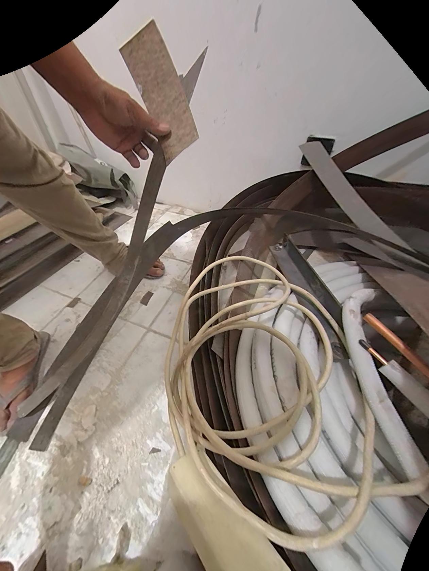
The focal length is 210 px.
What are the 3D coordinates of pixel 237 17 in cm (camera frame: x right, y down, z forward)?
(7.1, -83.2, 65.2)

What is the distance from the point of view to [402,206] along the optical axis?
612 millimetres

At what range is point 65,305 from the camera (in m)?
0.707

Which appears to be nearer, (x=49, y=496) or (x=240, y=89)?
(x=49, y=496)

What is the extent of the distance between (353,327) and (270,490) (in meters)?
0.267

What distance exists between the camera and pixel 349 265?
23.59 inches

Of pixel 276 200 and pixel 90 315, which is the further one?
pixel 276 200

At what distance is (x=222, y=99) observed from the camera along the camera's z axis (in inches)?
30.25

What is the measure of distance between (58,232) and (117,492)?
0.662 meters

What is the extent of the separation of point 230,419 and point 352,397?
0.711ft

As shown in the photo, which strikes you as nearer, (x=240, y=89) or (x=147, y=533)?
(x=147, y=533)

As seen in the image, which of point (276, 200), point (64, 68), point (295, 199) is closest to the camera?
point (64, 68)

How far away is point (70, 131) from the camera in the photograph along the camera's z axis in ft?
3.310

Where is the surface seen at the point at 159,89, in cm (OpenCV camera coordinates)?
(-9.4, -33.8, 36.2)

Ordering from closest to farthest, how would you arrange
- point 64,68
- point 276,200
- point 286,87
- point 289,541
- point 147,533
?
point 289,541 → point 64,68 → point 147,533 → point 286,87 → point 276,200

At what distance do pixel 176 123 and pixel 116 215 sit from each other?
85.2cm

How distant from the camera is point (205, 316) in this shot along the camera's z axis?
1.629 feet

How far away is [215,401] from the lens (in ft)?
1.238

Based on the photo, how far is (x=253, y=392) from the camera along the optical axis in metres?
0.394

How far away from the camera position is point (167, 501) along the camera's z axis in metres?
0.360

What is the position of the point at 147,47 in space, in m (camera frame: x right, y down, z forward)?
(-0.109, -0.387, 0.342)

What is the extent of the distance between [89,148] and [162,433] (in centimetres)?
127.3

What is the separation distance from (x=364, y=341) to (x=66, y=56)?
24.50 inches
